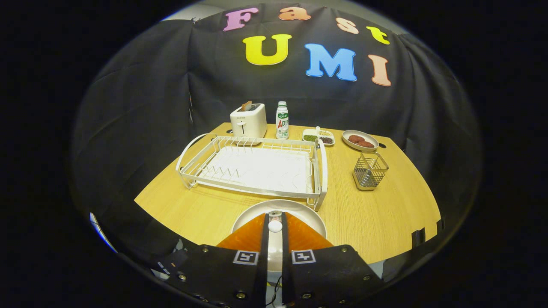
Need depth of the white toaster at (248,120) from the camera.
1) 85.0 in 2) 10.0 in 3) 41.7 in 4) 20.4 in
Answer: 4) 20.4 in
Need depth of the white dish rack at (252,164) from the camera.
1) 8.1 in 2) 17.9 in 3) 3.7 in
Answer: 2) 17.9 in
Need depth of the white plate at (250,212) from the camera.
1) 23.4 in 2) 10.6 in
Answer: 2) 10.6 in
Need depth of the small bottle at (282,120) from the camera.
1) 22.9 in 2) 15.0 in
Answer: 1) 22.9 in
